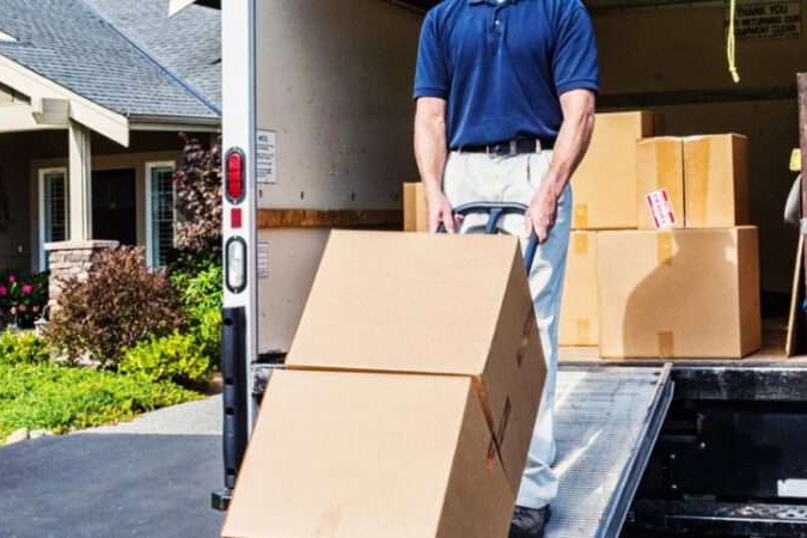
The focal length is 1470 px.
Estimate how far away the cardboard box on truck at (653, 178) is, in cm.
500.8
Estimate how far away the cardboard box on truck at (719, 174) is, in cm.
492.6
